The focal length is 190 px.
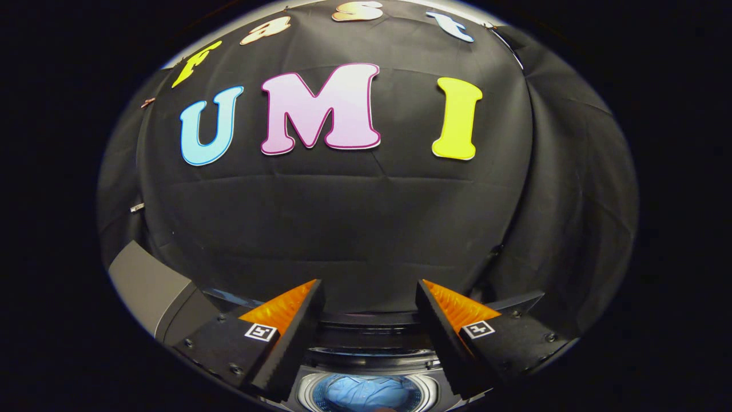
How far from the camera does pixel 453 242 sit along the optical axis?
2.121 ft

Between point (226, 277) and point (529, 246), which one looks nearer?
point (529, 246)

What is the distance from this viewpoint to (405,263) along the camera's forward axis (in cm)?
67.4

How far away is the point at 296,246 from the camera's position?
619 mm

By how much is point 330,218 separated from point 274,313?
497mm

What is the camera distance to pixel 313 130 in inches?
18.23

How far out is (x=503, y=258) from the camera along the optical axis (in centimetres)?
66.7

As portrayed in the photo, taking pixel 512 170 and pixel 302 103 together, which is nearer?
pixel 302 103

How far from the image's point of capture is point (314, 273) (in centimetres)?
67.5

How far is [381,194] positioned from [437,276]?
47.6 centimetres

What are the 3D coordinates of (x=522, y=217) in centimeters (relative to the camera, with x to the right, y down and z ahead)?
(61.1, 1.6, 57.4)

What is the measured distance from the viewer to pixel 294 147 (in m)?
0.483

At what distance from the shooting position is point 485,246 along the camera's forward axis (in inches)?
26.40

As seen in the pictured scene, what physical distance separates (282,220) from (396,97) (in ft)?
1.815

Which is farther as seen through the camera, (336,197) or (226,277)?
(226,277)

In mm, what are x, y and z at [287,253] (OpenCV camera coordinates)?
(-304, 166, 628)

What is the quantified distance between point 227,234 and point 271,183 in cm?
32.0
